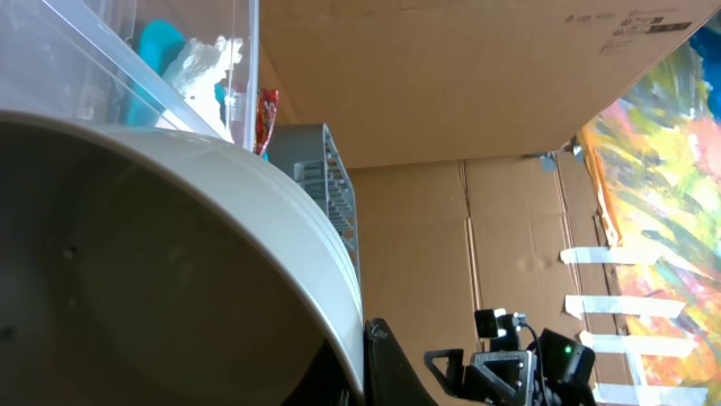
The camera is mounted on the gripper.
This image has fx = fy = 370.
Let me know the depth of the spot at pixel (466, 343). 109.2 centimetres
Please report the distance between the lens and the spot at pixel (434, 199). 120.6 centimetres
camera to the spot at pixel (79, 343) distance pls 11.4 centimetres
For the log: distance between the spot at pixel (635, 336) and the spot at pixel (401, 223)? 78.6 centimetres
